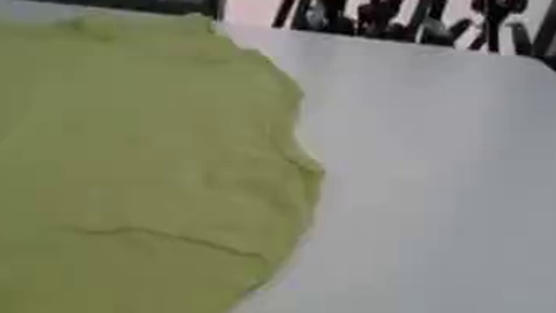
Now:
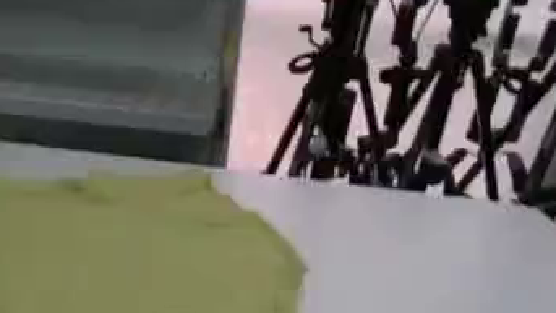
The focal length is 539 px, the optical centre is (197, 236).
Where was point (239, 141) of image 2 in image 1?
[234, 18]
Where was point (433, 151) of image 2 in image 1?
[436, 21]
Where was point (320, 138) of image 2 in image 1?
[318, 9]
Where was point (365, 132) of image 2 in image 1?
[366, 0]
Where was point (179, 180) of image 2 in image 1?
[176, 28]
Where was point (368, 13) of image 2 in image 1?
out of view
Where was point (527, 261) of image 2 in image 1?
[527, 100]
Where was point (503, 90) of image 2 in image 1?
out of view
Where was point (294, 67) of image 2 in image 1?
out of view
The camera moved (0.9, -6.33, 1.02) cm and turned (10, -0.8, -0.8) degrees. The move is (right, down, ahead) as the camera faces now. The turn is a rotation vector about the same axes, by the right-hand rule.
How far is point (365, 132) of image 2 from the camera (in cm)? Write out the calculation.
Same point in image 1: (366, 0)
Lens distortion: small
Corrected for the turn = (366, 0) rotated by (-10, 0.8, 0.8) degrees = (367, 107)
Shift in y = 107 - 132 = -25 px
Pixels from centre = 107 - 236 = -129 px
Depth = (focal length × move down - pixels from centre × move ahead) / shift = (539 × (-6.33) - (-129) × 1.02) / (-25) = (-3411.87 - (-131.58)) / (-25) = -3280.29 / (-25) = 131.2 cm
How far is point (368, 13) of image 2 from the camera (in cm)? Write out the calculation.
Same point in image 1: out of view, so can't triangulate
Depth ≈ 101.0 cm
